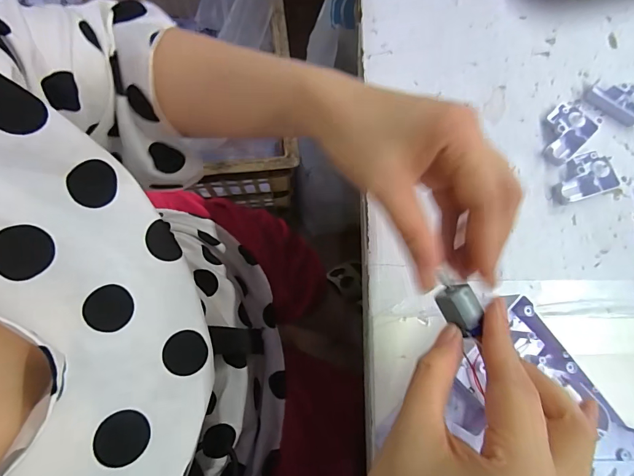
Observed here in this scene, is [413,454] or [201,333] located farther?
[201,333]

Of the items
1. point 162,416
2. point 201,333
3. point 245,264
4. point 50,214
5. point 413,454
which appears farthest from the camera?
point 245,264

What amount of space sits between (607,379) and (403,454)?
7.68 inches

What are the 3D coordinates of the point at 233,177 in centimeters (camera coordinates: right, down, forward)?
(-14.4, -10.5, 65.6)

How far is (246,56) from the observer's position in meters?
0.250

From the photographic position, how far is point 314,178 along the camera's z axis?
928mm

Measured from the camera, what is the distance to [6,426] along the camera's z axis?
0.191 metres

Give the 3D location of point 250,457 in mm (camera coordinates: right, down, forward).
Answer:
(-67, 220, 380)

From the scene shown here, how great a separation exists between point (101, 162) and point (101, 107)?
0.067 m

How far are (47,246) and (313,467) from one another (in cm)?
34.9

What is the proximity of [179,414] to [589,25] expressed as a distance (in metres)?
0.467

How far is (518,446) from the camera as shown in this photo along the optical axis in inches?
5.92

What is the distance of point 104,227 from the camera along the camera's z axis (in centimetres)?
24.8

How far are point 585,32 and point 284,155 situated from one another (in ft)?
1.391

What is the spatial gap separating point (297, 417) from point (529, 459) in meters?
0.344

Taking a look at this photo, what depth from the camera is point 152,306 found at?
26.7cm

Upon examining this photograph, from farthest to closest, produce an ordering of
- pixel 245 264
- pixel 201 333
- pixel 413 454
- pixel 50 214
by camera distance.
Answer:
pixel 245 264 → pixel 201 333 → pixel 50 214 → pixel 413 454

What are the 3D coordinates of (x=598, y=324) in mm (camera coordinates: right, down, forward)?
(205, 63, 276)

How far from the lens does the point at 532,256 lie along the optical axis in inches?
11.36

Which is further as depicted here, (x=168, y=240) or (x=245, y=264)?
(x=245, y=264)

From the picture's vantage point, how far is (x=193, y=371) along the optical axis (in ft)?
0.885

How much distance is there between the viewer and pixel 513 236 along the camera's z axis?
0.291m

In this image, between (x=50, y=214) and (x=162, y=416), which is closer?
(x=50, y=214)
